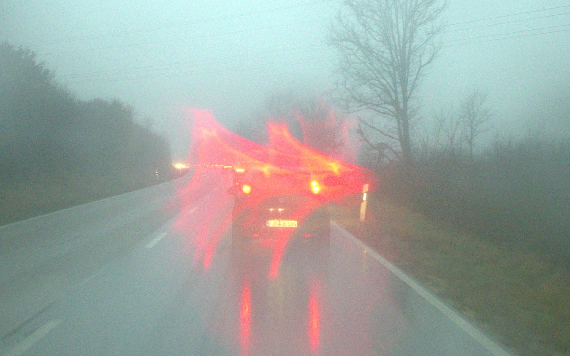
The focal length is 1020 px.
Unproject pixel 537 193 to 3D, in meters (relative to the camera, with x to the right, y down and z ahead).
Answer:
(6.03, 0.45, 24.13)

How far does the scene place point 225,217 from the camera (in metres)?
16.2

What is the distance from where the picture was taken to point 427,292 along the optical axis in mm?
11743

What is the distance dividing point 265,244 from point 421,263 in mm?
2522

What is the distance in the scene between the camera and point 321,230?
53.2 ft

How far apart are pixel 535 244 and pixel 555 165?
15.3 feet

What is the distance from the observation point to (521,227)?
23340 mm

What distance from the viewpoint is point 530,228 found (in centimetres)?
2380

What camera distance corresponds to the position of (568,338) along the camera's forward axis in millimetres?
8575

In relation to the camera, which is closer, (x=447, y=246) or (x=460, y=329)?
(x=460, y=329)

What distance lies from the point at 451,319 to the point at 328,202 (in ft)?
20.0

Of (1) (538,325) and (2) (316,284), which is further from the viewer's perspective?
(2) (316,284)

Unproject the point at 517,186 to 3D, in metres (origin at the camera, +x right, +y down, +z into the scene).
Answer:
(5.62, 0.29, 24.46)

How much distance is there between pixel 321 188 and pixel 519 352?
815 centimetres

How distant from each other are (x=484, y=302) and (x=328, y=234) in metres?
5.61

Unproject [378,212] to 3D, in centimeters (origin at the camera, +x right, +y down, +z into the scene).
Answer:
(237, 93, 2520)

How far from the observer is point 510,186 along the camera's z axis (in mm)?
26013

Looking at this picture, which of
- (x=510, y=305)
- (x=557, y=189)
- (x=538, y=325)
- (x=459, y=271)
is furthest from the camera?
(x=557, y=189)

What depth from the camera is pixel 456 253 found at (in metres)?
17.1

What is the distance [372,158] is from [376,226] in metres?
1.68

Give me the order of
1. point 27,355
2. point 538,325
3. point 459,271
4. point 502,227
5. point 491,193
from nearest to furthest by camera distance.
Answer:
point 27,355, point 538,325, point 459,271, point 502,227, point 491,193

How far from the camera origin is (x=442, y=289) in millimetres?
12516

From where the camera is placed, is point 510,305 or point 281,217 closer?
point 510,305
